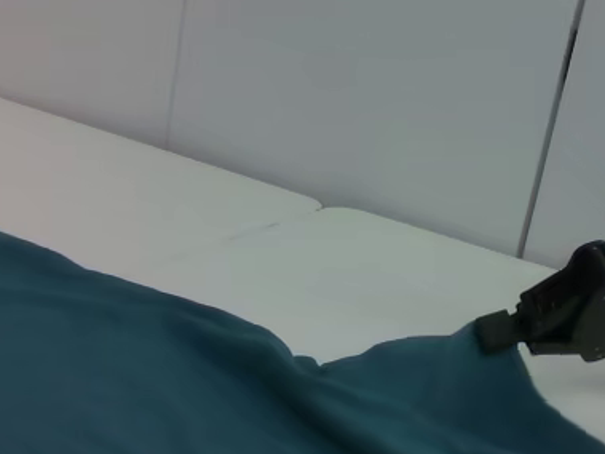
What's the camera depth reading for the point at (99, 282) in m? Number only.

0.610

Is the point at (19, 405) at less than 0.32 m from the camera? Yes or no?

no

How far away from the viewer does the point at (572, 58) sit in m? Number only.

0.817

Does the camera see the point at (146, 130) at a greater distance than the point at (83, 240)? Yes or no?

yes

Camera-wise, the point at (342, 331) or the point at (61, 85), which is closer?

point at (342, 331)

